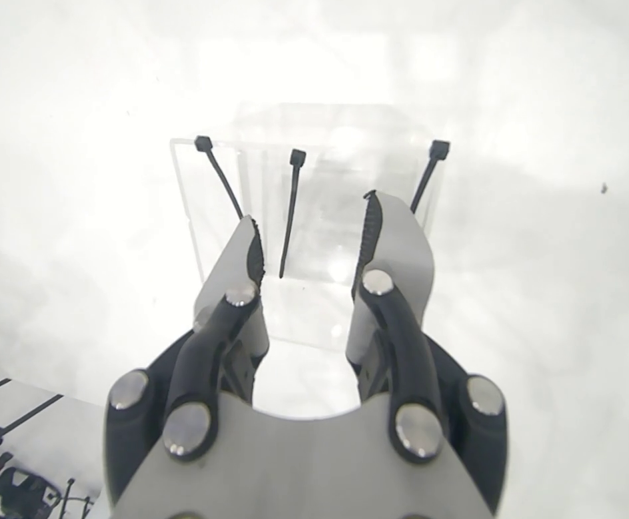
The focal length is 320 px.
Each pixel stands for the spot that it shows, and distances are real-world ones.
Q1. How far is the point at (537, 102) to the point at (10, 189)?
A1. 29.7 cm

Q2. Estimate depth: the point at (537, 102).
A2. 10.4 cm

Q3. Find the difference in distance from the camera, the point at (278, 127) versus the point at (375, 453).
A3. 6.6 cm

Q4. Estimate depth: the point at (10, 189).
A4. 19.2 cm

Q5. Which object has the greater depth, the point at (582, 328) or the point at (610, 51)?
A5. the point at (582, 328)

Q6. Tell me the distance from the camera to the point at (308, 334).
A6. 20.3 cm

